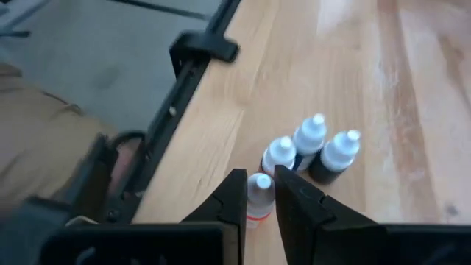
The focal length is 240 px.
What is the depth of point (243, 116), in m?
0.18
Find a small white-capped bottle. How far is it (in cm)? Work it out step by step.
Location: (310, 133)
Edges: (293, 138), (321, 146)
Apparent size = √((321 − 293)² + (146 − 138)²) = 29 px
Actual size ≈ 1.7 cm
Depth = focal length × actual size / apparent size = 240 × 1.7 / 29 = 14.1 cm
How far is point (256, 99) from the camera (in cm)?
19.6
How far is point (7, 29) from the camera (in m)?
1.55
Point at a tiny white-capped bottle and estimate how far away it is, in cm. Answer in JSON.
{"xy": [280, 152], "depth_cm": 12.2}
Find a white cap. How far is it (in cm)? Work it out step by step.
Location: (341, 149)
Edges: (329, 169), (352, 129)
Apparent size = √((352 − 329)² + (169 − 129)²) = 46 px
Actual size ≈ 2.7 cm
Depth = focal length × actual size / apparent size = 240 × 2.7 / 46 = 14.1 cm
